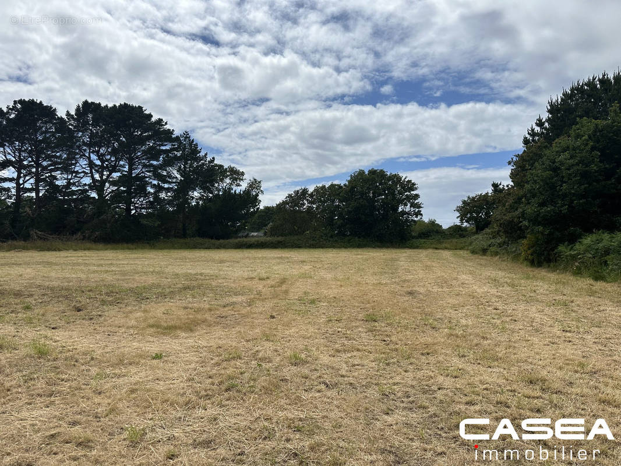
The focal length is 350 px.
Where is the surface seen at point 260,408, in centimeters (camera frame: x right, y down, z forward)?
(-43, 150, 299)

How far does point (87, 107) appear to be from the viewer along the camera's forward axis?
34906mm

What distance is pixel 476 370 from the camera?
373 centimetres

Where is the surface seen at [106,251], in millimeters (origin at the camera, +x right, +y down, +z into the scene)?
(-15069, 1397, 25844)

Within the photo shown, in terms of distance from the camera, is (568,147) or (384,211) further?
(384,211)

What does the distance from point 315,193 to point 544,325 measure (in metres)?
39.8

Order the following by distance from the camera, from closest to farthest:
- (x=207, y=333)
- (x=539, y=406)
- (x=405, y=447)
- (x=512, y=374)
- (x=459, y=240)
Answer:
(x=405, y=447) → (x=539, y=406) → (x=512, y=374) → (x=207, y=333) → (x=459, y=240)

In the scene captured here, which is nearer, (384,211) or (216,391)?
(216,391)

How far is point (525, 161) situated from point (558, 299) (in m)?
17.4

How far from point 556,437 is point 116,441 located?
317cm

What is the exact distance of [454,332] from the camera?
5.16 meters

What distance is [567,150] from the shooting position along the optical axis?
13.7 metres

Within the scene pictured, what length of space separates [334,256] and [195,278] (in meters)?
12.8

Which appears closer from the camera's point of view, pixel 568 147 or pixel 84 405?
pixel 84 405

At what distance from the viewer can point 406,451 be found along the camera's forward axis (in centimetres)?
239

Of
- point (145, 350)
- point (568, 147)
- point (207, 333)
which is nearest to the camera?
point (145, 350)

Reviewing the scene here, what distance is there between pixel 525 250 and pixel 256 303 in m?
13.0

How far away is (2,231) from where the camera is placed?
3144cm

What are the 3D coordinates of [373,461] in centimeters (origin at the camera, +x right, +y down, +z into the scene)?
(41, 150, 229)

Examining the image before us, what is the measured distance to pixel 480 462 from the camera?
90.0 inches

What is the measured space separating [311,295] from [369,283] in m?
2.63

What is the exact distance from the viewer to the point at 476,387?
3322 mm

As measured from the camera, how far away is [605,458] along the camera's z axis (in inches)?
89.4
